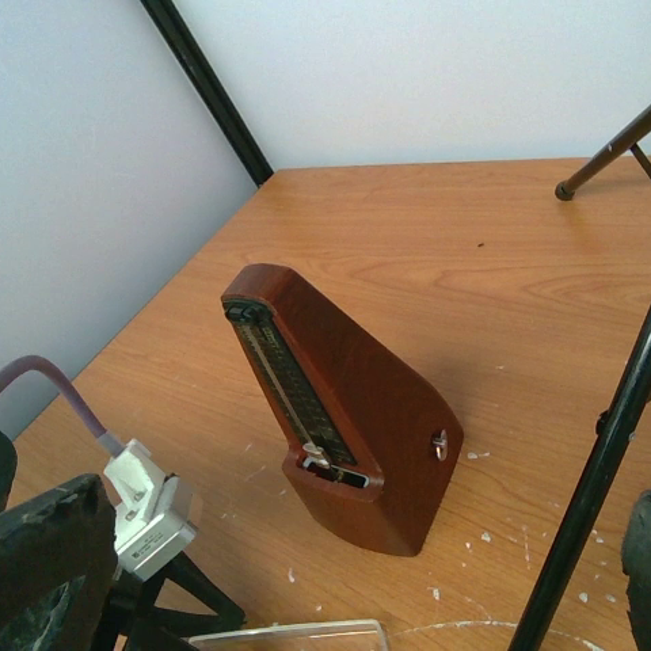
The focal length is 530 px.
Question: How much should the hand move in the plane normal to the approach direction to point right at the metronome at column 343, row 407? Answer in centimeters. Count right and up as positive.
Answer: [-1.5, -10.2]

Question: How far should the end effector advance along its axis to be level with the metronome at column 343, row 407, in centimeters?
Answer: 16.6

